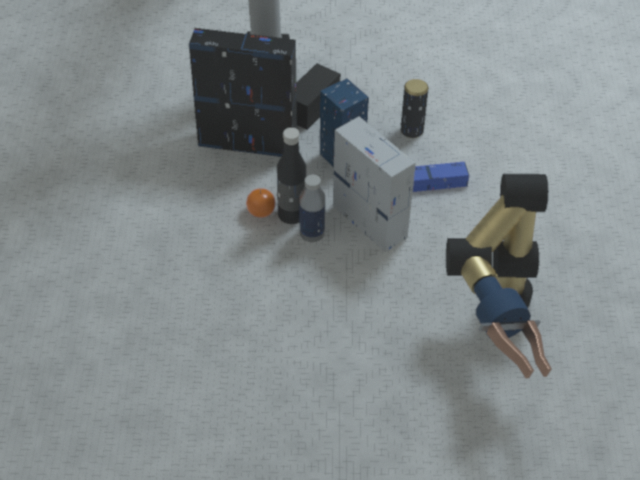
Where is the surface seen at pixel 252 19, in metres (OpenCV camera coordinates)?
(-0.145, -0.473, 2.487)

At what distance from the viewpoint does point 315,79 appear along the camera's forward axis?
258.0cm

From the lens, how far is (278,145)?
2494mm

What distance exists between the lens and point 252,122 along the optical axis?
2.456m

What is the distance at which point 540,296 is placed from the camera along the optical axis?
2277 millimetres

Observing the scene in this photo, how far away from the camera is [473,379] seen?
7.041 ft

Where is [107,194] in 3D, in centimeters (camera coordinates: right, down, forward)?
(-44.8, -9.6, 244.1)

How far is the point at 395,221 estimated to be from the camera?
2.296 meters

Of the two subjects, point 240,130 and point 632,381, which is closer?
point 632,381

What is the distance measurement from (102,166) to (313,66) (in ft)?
1.714

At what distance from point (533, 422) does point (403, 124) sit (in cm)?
76.7

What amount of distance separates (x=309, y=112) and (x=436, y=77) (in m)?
0.347

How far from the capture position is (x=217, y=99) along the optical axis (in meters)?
2.423

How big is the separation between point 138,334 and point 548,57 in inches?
47.69

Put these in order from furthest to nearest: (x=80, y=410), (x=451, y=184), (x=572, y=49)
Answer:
(x=572, y=49), (x=451, y=184), (x=80, y=410)

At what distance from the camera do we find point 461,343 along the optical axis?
7.217 feet

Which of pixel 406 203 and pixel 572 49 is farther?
pixel 572 49
